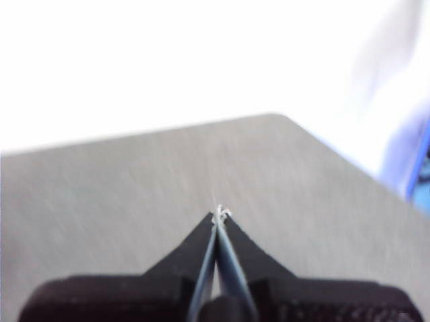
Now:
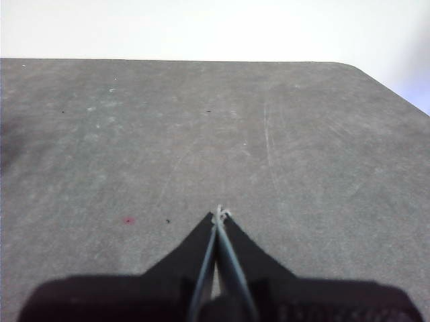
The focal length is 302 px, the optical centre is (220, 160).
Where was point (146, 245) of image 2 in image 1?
out of view
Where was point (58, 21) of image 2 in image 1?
[10, 113]
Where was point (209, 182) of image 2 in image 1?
hidden
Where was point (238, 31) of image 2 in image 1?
[182, 97]
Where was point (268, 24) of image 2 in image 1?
[208, 88]
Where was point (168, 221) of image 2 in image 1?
hidden
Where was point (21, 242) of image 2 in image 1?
out of view
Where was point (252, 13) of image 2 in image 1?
[192, 81]
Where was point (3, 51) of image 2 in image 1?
out of view
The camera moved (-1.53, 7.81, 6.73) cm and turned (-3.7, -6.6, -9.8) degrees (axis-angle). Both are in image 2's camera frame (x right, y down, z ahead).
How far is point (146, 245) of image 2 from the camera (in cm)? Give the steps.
Match in image 1: out of view, so can't triangulate
Depth by eye ~ 26.6 cm
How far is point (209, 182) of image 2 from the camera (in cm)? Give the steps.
Match in image 1: hidden, so can't triangulate
Depth by eye ~ 34.4 cm
